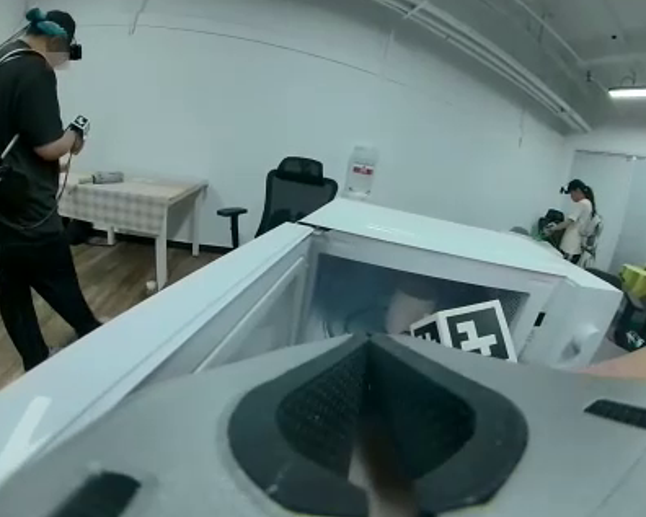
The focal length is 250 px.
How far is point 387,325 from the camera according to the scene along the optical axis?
0.446 metres

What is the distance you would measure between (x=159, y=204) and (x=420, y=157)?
2515 mm

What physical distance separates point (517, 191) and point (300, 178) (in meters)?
3.398

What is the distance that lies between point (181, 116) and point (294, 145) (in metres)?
1.117

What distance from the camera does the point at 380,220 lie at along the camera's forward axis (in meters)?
0.374

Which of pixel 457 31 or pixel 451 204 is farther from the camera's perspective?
pixel 451 204

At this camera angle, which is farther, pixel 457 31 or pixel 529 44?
pixel 529 44

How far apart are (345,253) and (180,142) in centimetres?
248.0

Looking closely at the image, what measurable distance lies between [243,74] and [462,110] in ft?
8.305

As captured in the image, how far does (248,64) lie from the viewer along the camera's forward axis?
1873 mm

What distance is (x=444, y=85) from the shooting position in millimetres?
2206

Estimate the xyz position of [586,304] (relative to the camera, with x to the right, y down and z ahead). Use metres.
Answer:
(0.326, 0.076, 0.211)

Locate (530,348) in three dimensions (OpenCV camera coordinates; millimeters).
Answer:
(283, 141, 272)

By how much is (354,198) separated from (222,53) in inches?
75.96

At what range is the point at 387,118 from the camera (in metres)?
2.268

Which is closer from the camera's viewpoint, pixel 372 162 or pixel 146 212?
pixel 146 212

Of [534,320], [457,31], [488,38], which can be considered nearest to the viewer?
[534,320]

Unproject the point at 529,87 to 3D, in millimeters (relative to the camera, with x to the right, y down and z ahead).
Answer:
(2582, -2120, 1963)

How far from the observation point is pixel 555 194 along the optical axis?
315.2 cm

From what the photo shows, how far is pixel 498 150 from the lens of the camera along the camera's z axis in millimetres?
2629

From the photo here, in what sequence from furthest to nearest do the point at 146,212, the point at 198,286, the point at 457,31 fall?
the point at 457,31 > the point at 146,212 > the point at 198,286

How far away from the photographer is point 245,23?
1696 millimetres

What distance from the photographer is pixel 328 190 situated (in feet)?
5.368
